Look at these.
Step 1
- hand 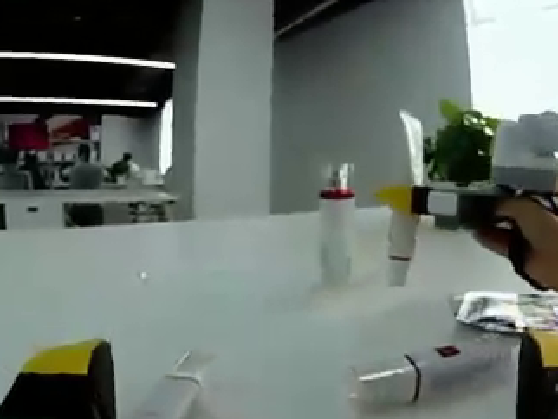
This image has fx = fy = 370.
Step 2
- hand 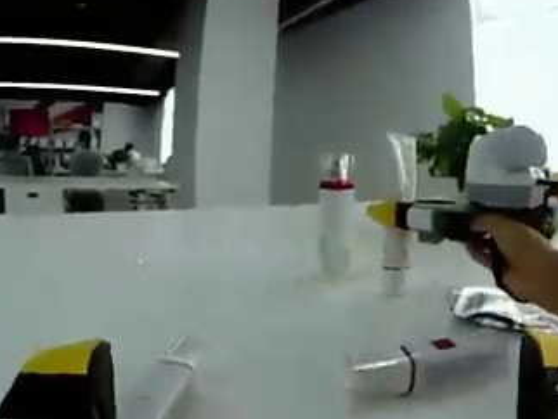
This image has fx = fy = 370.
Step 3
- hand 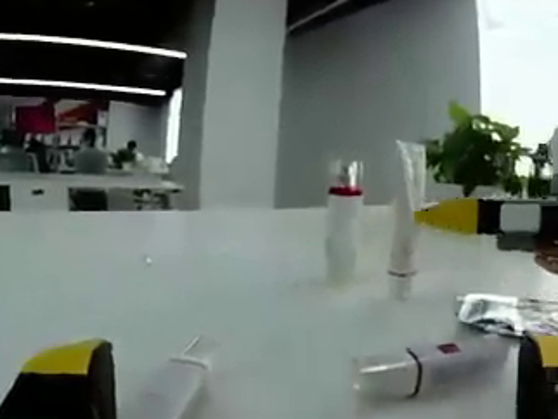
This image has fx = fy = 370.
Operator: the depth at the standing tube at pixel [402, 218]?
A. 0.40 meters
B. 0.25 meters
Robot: A.
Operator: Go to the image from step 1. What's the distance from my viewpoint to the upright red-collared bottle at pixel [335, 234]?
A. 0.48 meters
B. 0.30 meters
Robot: A.
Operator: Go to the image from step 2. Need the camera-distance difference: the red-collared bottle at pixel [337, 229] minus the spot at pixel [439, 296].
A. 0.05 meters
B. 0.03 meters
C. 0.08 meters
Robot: C.
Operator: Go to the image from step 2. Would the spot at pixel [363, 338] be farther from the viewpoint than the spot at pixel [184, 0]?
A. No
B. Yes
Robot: A.
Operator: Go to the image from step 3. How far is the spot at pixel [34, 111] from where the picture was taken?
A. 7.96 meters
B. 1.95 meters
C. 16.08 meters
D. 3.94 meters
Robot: D.
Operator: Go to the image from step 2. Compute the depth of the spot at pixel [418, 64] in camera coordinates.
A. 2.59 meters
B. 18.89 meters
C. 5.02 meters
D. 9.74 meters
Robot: A.
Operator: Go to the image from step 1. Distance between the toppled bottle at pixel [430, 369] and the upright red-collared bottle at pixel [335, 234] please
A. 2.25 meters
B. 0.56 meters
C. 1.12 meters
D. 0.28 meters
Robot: D.
